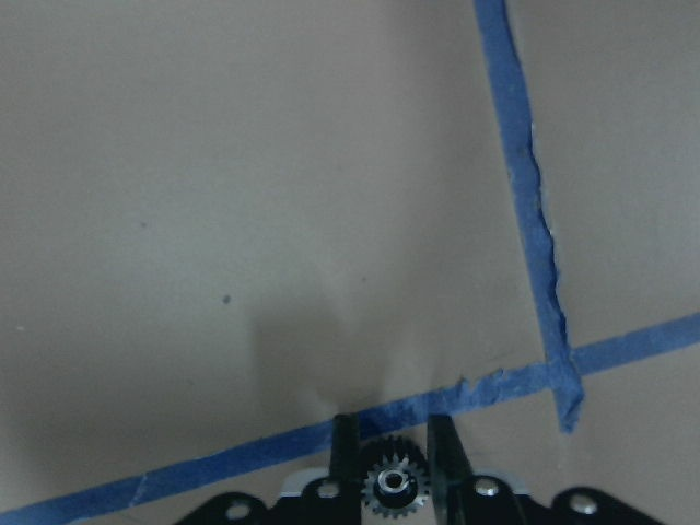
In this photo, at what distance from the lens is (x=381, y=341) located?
156 millimetres

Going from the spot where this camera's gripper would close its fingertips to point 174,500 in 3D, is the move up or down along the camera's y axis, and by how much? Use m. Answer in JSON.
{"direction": "down", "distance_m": 0.018}

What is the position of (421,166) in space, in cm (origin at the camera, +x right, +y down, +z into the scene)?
(2.0, -2.8, 14.6)

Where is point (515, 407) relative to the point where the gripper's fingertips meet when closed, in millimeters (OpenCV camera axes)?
(40, -12, 2)

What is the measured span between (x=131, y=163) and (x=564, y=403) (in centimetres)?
15.0

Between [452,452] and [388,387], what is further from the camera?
[388,387]

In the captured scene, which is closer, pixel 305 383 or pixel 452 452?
pixel 452 452

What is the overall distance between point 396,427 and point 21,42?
6.02 inches

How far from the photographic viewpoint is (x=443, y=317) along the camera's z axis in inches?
6.11

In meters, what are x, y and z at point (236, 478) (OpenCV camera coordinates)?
(-0.037, 0.068, 0.162)

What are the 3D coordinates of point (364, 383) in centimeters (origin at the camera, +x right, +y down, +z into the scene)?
(0.4, 3.7, 15.8)

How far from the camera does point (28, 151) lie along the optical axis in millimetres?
139

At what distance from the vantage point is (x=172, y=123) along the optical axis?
0.140 m

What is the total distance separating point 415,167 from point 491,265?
0.037m

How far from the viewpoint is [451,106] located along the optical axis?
0.468 feet

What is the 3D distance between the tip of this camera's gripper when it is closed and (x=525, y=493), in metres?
0.047

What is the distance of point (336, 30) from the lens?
0.450ft

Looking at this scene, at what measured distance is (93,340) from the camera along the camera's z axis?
151mm

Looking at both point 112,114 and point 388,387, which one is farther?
point 388,387

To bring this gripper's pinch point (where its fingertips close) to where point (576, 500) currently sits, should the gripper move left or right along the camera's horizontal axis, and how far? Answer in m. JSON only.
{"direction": "right", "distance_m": 0.034}

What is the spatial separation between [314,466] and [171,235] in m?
0.085

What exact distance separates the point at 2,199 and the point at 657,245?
19.2 cm

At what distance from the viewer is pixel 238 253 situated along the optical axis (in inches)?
5.82

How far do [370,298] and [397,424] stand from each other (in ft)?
0.140

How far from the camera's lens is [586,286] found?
15.6cm
